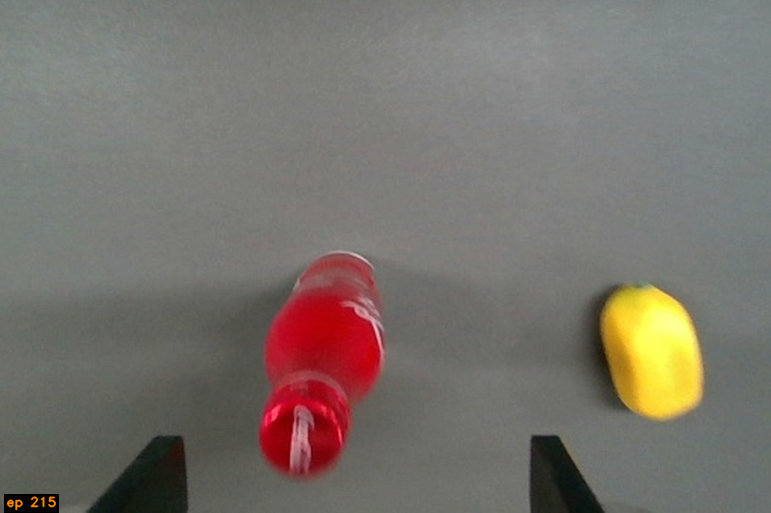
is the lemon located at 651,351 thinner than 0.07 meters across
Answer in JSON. {"answer": true}
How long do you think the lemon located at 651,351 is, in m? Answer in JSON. {"answer_m": 0.08}
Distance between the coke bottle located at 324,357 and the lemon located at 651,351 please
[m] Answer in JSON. {"answer_m": 0.21}
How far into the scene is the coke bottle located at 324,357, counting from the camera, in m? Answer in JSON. {"answer_m": 0.22}
